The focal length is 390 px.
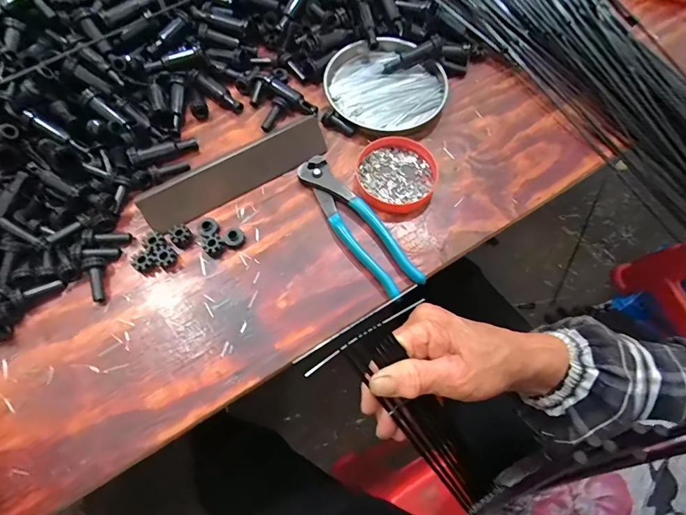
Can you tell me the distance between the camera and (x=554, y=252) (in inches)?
46.68

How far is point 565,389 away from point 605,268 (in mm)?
1085

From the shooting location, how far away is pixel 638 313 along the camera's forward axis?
3.270 feet

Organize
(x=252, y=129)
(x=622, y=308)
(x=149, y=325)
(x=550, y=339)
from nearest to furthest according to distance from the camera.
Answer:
1. (x=550, y=339)
2. (x=149, y=325)
3. (x=252, y=129)
4. (x=622, y=308)

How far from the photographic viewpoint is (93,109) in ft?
1.299

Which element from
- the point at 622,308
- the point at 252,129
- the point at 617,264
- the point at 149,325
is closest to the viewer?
the point at 149,325

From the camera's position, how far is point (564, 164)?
0.420m

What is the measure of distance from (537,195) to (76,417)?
0.457 m

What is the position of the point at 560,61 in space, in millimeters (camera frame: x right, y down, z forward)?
(258, -232, 464)

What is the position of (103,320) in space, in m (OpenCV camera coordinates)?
(-0.208, 0.055, 0.341)

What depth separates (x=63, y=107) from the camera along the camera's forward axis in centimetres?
38.6

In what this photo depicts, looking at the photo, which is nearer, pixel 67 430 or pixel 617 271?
pixel 67 430

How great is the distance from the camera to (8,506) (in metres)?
0.284

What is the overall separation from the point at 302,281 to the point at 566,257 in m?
1.085

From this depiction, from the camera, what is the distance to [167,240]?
14.35 inches

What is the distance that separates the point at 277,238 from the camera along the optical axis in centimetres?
37.6

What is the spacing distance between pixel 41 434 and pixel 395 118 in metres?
0.432

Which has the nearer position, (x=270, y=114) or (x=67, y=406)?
(x=67, y=406)

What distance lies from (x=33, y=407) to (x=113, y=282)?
11.2cm

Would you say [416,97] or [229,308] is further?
[416,97]

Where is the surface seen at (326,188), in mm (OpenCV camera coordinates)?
(-16, -67, 384)

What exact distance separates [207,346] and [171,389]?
4.2cm

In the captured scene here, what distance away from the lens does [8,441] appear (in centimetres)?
29.9
